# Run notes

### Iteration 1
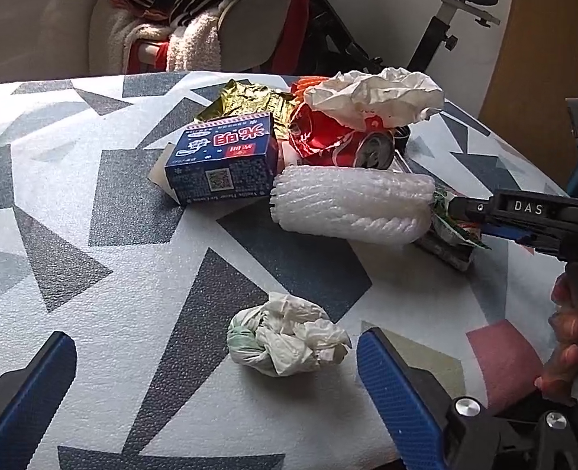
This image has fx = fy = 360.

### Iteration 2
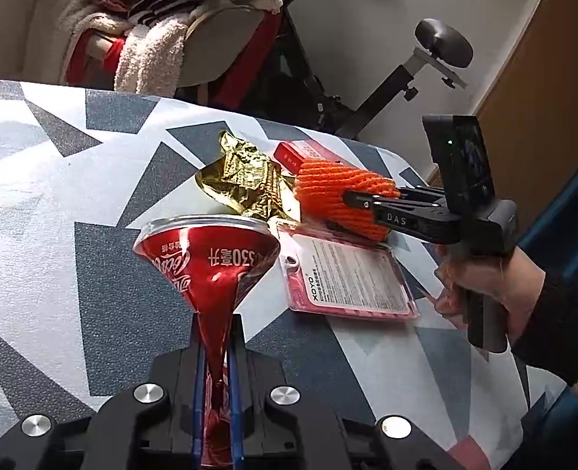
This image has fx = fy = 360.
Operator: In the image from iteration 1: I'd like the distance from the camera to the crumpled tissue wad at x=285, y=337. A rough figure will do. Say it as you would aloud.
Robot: eighteen centimetres
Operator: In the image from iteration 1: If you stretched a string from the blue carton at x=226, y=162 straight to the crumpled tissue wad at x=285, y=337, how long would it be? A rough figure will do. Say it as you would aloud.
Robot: fifteen centimetres
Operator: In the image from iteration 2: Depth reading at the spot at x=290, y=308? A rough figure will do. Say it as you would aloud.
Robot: thirty-one centimetres
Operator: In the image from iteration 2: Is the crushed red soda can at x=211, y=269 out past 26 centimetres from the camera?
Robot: no
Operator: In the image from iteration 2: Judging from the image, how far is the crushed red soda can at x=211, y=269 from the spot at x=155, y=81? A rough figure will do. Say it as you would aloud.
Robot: seventy-three centimetres
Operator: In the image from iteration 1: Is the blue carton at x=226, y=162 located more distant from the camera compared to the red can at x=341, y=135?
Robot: no
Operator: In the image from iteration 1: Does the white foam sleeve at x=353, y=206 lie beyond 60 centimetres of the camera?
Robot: no
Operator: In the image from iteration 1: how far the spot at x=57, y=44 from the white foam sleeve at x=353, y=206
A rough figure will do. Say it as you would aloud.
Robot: one hundred eighteen centimetres
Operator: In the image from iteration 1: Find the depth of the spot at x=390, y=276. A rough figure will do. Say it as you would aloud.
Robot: twenty-eight centimetres
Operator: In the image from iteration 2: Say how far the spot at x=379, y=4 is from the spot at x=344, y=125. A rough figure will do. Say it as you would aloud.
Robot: fifty-four centimetres
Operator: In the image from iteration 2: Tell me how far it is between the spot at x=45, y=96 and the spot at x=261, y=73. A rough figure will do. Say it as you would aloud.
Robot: ninety-six centimetres
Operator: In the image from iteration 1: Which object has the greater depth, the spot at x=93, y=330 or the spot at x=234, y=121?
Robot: the spot at x=234, y=121
